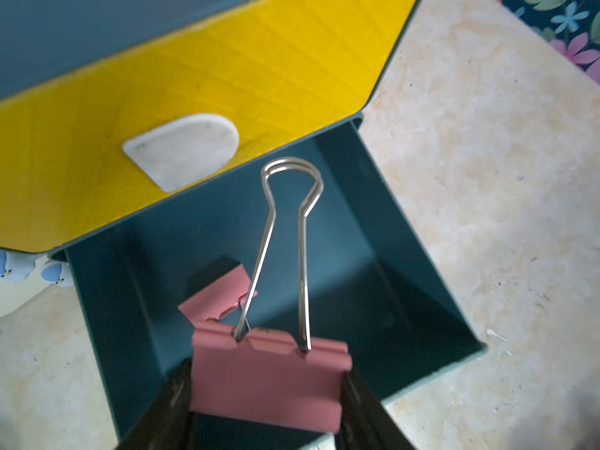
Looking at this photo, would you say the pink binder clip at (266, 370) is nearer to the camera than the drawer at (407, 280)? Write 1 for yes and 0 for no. 1
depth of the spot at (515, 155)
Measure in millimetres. approximately 335 millimetres
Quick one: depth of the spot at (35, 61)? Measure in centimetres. approximately 5.5 centimetres
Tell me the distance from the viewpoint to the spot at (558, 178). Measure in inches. approximately 13.0 inches
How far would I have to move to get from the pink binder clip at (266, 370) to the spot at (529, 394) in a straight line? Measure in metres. approximately 0.307 metres
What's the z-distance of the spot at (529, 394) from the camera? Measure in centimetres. approximately 26.5 centimetres
